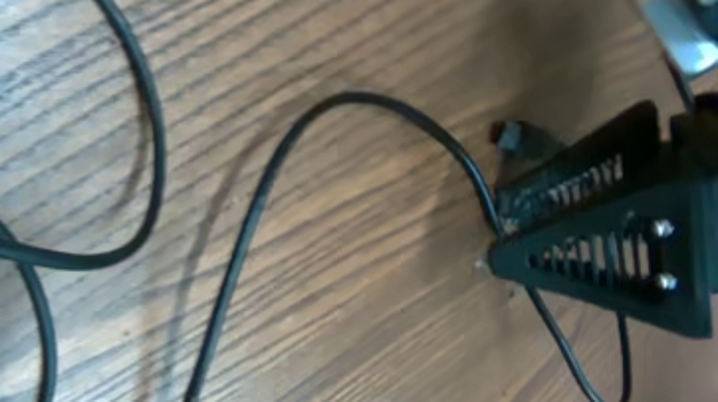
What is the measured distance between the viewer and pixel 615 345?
1.434ft

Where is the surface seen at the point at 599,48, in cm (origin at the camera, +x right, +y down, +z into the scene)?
(12.7, -8.1, 36.6)

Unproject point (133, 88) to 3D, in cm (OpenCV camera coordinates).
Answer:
(-7.2, -3.6, 20.0)

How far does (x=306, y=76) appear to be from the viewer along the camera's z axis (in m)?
0.24

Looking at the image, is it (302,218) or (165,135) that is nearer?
(165,135)

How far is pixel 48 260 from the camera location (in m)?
0.18

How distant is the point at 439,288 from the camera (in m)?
0.31

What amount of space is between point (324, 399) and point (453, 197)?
110 millimetres

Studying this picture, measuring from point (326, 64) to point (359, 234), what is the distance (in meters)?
0.07

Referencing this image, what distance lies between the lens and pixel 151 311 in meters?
0.22

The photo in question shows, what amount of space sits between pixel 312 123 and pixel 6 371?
0.14 metres

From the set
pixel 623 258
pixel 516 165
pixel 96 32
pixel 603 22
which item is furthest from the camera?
pixel 603 22

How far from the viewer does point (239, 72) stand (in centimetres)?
22.4

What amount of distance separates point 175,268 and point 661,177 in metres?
0.17

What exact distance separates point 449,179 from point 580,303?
0.486 feet

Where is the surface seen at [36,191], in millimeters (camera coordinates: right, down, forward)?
(-97, -3, 184)

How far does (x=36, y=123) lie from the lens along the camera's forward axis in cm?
18.1

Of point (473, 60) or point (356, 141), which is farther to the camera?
point (473, 60)

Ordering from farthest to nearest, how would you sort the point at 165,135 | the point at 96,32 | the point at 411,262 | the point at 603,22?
1. the point at 603,22
2. the point at 411,262
3. the point at 165,135
4. the point at 96,32

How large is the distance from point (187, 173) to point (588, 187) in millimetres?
189

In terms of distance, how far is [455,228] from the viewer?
0.31m

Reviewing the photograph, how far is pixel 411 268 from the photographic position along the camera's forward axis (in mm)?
298

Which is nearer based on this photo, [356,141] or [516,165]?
[356,141]
